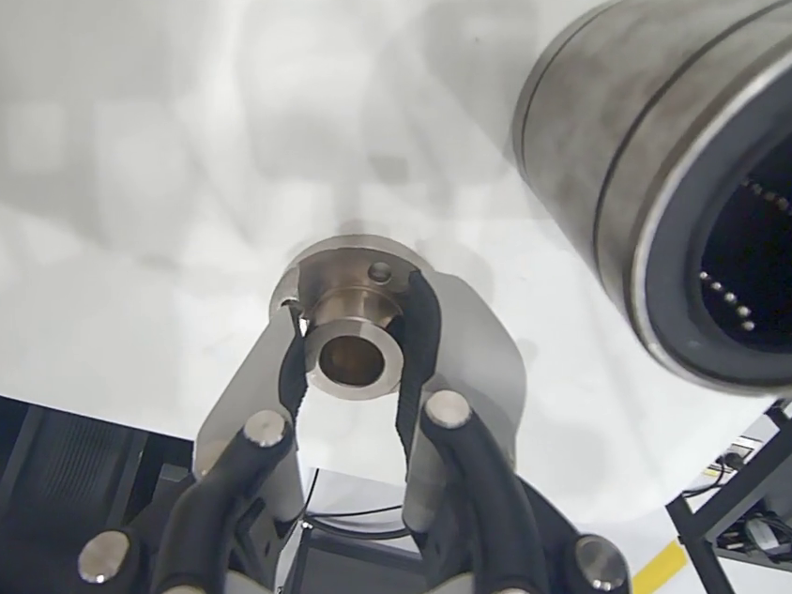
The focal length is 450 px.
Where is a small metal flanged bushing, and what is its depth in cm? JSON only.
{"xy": [343, 360], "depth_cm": 12.9}
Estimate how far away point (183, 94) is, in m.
0.11
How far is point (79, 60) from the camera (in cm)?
10.9
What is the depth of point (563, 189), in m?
0.07
